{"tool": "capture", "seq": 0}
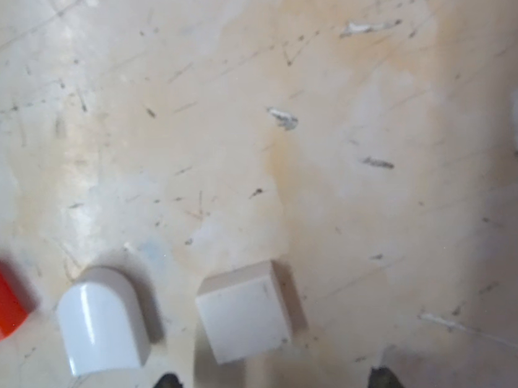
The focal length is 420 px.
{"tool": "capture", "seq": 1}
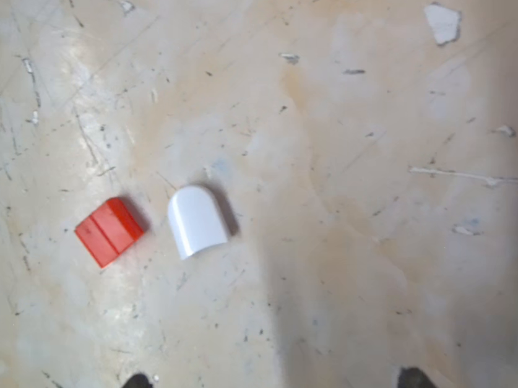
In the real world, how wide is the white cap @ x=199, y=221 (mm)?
18 millimeters

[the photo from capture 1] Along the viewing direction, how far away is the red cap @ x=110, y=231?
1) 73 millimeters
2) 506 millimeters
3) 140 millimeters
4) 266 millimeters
3

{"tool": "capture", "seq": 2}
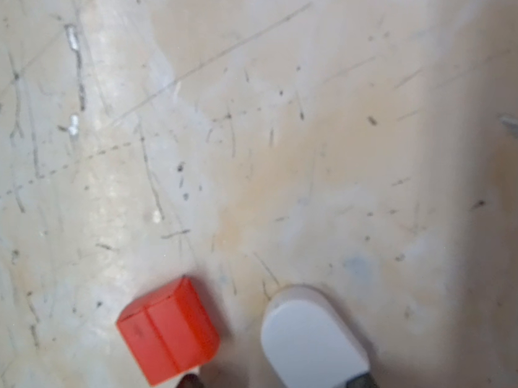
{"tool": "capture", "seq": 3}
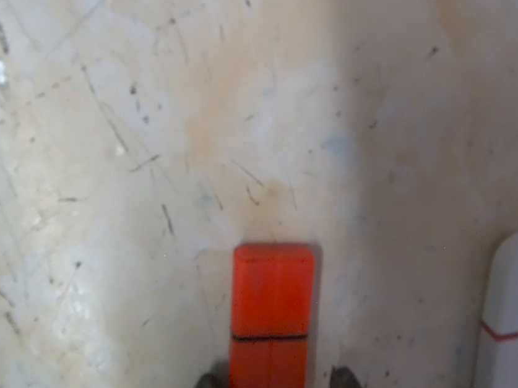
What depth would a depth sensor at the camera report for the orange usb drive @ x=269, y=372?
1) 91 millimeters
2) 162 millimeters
1

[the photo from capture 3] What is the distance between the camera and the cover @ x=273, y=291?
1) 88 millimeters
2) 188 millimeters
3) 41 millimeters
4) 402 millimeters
1

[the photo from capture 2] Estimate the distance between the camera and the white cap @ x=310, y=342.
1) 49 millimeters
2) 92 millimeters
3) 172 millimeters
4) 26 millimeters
2

